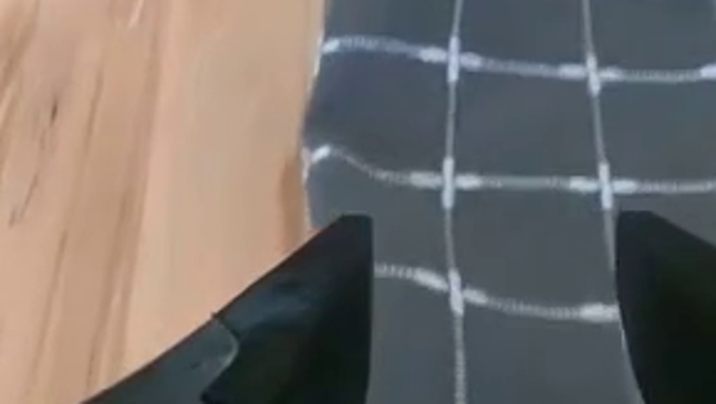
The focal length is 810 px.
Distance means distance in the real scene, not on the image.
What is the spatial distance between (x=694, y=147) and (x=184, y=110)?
0.137m

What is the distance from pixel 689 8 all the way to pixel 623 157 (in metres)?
0.049

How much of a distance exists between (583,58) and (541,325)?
0.071 metres

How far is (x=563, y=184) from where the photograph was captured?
0.189 metres

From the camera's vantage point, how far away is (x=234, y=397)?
0.207 feet

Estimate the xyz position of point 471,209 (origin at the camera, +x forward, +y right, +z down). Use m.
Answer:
(0.189, 0.027, 0.002)

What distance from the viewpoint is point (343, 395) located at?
88 millimetres

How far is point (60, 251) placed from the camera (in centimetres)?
21.8

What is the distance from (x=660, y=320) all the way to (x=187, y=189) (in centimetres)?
15.1

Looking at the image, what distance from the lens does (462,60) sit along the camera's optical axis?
200mm

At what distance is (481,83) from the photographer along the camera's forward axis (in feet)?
0.653

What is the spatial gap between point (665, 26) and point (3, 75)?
0.634ft

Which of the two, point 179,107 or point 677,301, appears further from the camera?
point 179,107

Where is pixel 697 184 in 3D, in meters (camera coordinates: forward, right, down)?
(0.183, 0.080, -0.004)

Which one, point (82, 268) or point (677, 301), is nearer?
point (677, 301)

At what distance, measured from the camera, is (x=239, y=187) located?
214mm

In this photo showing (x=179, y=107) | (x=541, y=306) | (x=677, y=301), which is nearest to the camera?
(x=677, y=301)

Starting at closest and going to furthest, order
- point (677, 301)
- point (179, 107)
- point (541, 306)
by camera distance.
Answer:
point (677, 301) → point (541, 306) → point (179, 107)

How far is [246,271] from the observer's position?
204 millimetres

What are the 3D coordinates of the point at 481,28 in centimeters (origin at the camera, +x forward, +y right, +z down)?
(20.4, 3.2, -4.5)

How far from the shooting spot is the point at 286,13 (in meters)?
0.236

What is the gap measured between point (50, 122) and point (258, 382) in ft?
0.633
